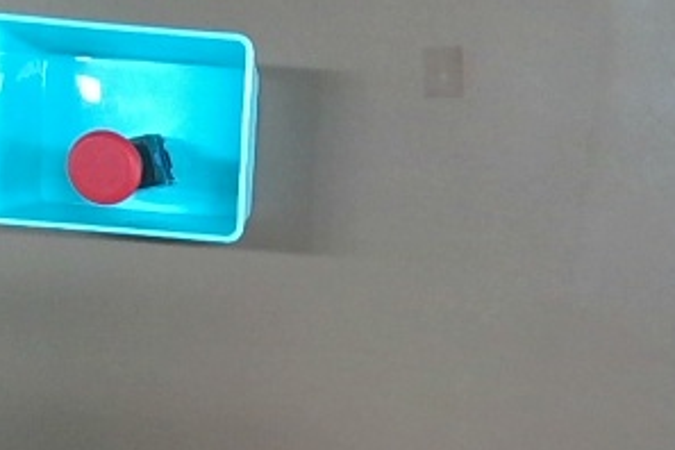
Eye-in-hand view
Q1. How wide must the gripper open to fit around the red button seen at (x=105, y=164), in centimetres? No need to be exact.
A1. 4

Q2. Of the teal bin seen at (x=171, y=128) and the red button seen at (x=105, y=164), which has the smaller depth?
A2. red button

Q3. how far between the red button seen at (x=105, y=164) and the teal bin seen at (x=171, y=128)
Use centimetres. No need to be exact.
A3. 8

